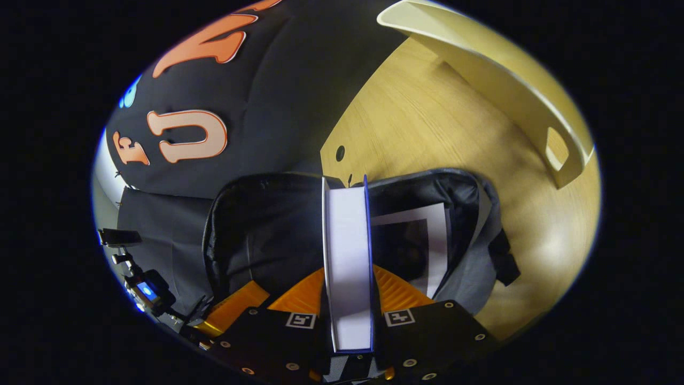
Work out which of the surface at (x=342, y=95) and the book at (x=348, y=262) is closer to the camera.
The book at (x=348, y=262) is in front.
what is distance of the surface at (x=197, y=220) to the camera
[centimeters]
It's about 55.0 cm away.
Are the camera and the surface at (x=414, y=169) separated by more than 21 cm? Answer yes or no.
yes
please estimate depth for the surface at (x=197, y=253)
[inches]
Around 21.6 in.
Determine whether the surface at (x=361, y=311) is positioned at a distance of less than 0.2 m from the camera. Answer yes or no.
yes
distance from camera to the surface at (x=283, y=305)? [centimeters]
Depth: 8.6 cm.
